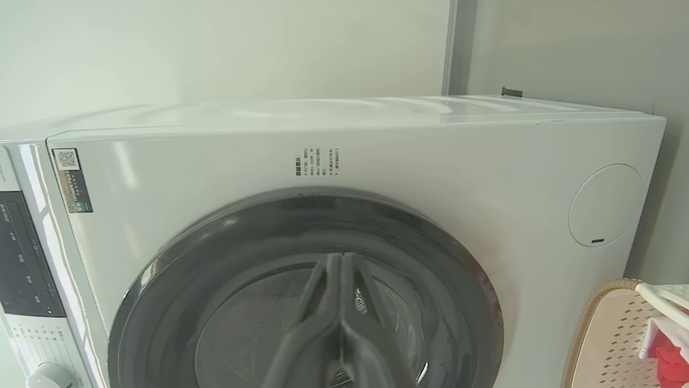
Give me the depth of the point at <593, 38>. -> The camera is 0.613 metres from the point at <593, 38>.
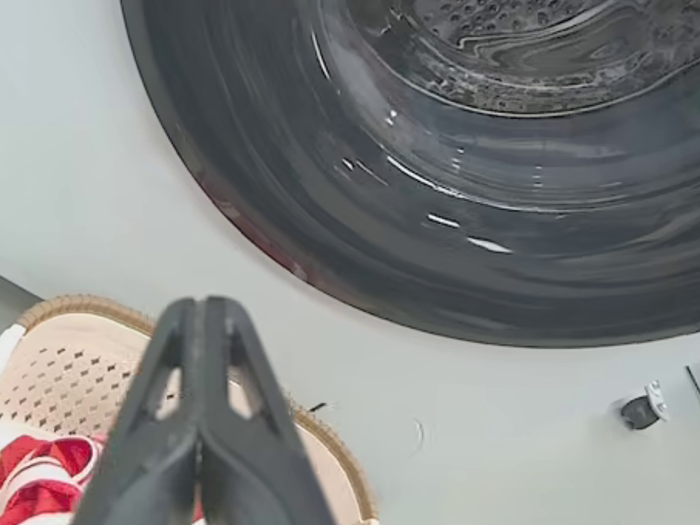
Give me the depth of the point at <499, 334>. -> The camera is 0.535 metres from the point at <499, 334>.
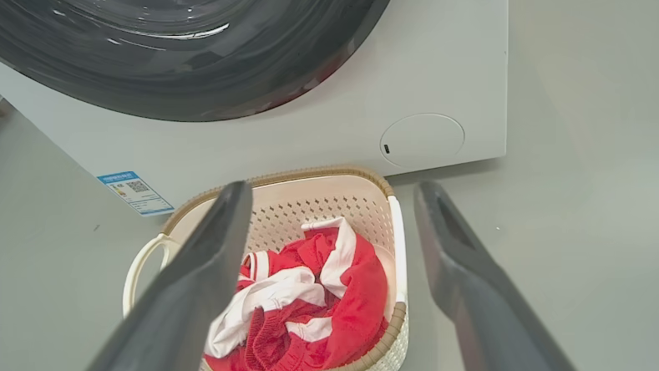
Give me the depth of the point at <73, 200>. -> The camera is 0.901 metres from the point at <73, 200>.
